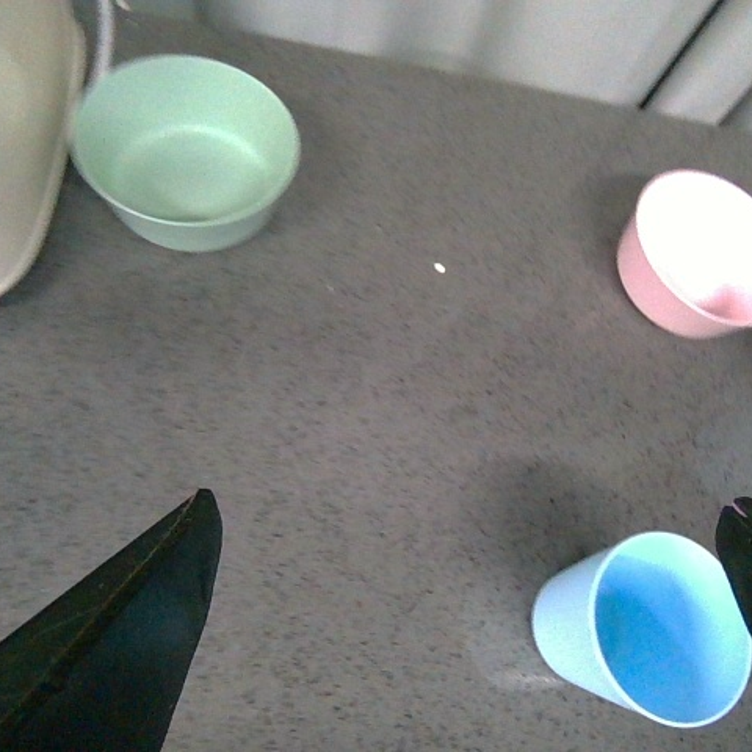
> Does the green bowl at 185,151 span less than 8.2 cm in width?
No
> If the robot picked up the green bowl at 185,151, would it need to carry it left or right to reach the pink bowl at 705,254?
Right
